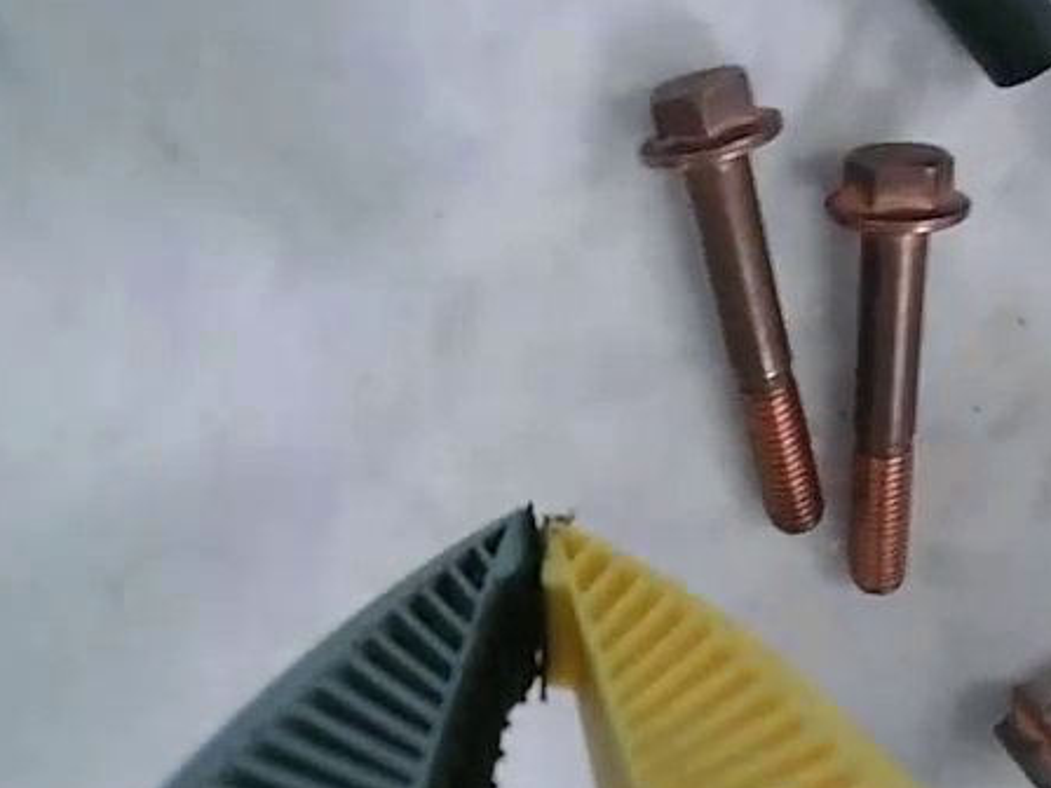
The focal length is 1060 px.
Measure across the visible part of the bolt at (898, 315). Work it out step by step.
Actual span ≈ 7.5 cm
Opposite edges: (898, 144), (898, 585)
Span in the image = 585 - 144 = 441 px
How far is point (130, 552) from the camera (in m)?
0.176
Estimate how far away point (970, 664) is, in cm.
19.4
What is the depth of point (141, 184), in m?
0.160
